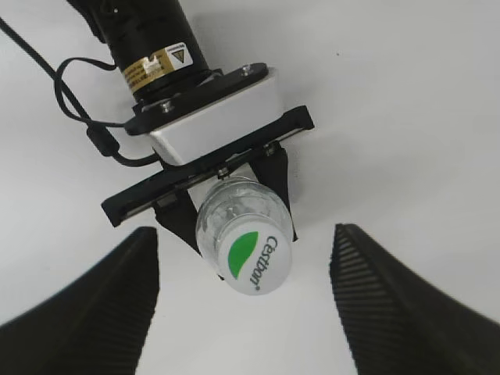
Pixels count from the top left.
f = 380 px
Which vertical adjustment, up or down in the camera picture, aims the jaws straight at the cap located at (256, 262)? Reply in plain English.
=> Nudge it down.
